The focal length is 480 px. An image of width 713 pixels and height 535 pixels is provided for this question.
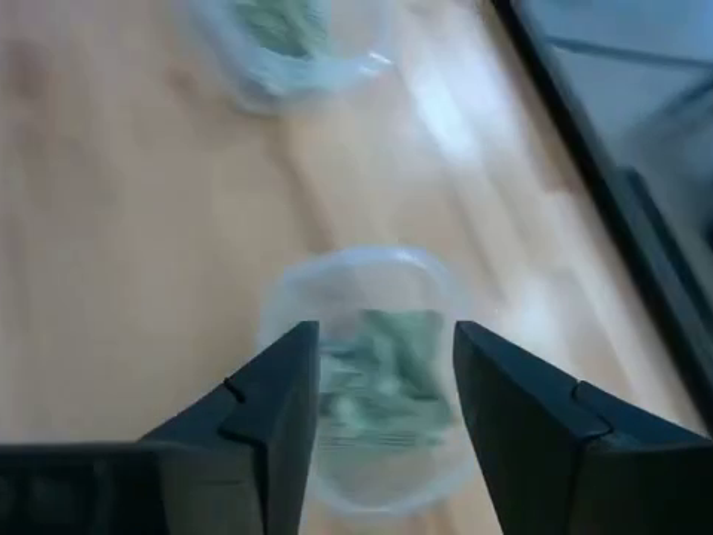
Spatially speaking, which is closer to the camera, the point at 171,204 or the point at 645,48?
the point at 171,204

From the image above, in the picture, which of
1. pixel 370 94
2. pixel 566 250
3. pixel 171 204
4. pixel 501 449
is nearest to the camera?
pixel 501 449

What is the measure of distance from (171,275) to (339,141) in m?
0.121

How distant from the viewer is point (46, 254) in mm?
180

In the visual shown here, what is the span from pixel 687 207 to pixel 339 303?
2.579 metres

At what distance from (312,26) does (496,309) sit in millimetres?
186

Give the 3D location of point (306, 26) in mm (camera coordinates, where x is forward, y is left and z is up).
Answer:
(256, 27, 129)

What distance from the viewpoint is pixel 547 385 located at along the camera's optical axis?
0.244ft

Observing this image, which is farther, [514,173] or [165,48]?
[514,173]

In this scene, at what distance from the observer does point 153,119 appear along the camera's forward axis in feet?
0.727

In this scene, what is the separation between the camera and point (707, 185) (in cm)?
242.5

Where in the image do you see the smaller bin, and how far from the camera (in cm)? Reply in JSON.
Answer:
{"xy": [378, 387], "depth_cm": 18.1}

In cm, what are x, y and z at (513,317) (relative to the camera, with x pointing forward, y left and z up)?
(27.8, -9.0, -2.8)

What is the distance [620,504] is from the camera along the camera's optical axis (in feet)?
0.175

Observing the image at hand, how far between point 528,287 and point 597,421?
24.0 cm

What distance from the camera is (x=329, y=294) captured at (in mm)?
182

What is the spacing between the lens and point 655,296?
33.4 centimetres

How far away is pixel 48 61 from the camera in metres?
0.208
